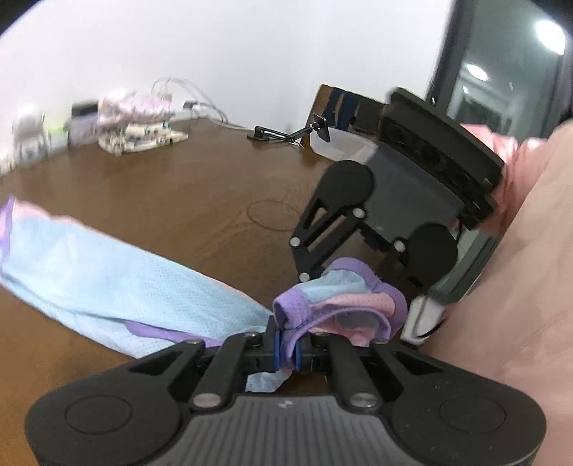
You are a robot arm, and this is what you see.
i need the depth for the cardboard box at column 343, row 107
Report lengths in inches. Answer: 35.9 inches.
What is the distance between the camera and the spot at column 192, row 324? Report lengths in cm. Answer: Somewhere near 19.6 centimetres.
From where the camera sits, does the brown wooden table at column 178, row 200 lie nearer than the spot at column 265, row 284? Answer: No
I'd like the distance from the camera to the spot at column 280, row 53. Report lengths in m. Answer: Estimated at 0.857 metres.
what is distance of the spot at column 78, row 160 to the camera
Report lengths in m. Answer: The camera is 0.391 metres from the spot at column 78, row 160.
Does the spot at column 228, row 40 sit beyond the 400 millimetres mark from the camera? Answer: Yes
